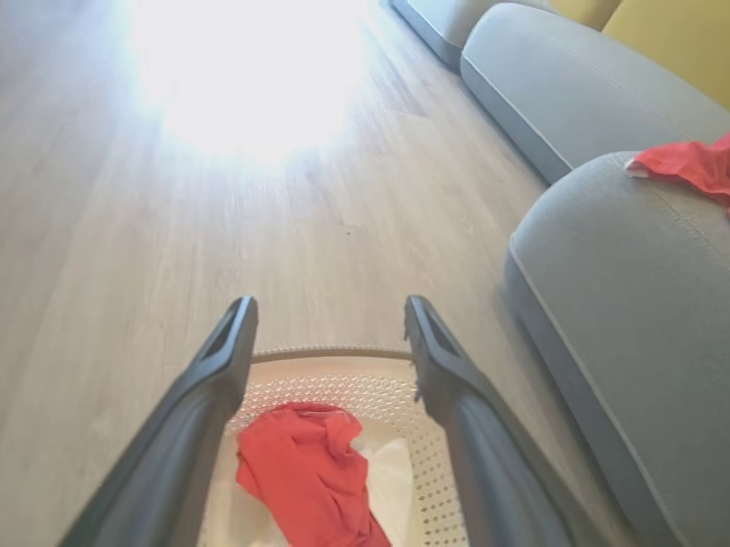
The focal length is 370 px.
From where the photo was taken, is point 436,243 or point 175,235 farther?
point 436,243

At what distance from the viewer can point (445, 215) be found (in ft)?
3.05

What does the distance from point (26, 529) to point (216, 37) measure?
139.5cm

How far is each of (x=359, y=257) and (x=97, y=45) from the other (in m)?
0.98

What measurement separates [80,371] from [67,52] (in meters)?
0.94

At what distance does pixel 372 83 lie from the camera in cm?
134.7

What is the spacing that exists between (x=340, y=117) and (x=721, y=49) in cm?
132.9

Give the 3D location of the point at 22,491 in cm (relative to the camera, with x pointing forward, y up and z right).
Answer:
(35.7, -23.0, -35.8)

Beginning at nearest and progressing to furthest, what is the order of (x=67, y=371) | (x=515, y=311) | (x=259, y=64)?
(x=67, y=371)
(x=515, y=311)
(x=259, y=64)

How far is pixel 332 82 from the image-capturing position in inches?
49.32

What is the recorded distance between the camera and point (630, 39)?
4.920ft

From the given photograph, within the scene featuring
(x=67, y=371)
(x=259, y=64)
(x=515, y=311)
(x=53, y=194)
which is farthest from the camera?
(x=259, y=64)

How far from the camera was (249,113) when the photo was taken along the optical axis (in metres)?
0.96

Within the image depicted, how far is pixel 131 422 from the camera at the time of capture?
0.43 metres

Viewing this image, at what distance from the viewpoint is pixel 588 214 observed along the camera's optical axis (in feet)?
1.85

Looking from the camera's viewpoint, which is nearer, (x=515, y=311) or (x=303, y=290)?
(x=303, y=290)

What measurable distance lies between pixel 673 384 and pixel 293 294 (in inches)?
20.70

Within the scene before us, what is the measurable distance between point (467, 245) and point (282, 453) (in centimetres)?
63.8

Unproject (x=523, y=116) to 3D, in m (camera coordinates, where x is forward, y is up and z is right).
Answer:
(1.242, 0.522, 0.523)

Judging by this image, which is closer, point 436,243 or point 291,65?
point 436,243

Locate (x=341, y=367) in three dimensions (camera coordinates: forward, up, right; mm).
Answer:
(425, -106, -29)

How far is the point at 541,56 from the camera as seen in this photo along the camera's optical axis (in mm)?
1184

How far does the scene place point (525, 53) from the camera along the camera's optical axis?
48.88 inches
